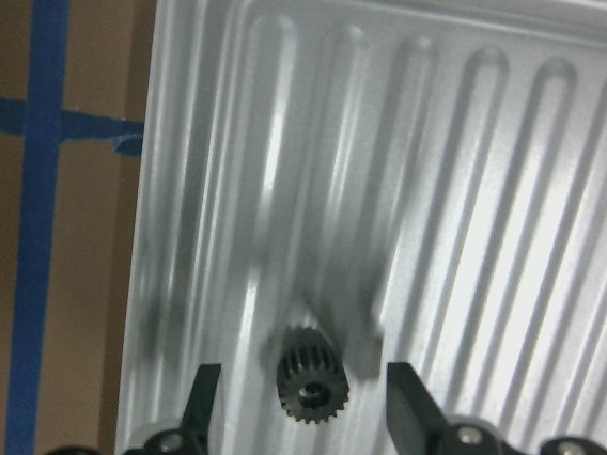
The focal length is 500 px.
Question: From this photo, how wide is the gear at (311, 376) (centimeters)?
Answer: 2.1 cm

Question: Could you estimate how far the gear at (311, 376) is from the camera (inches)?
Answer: 5.8 in

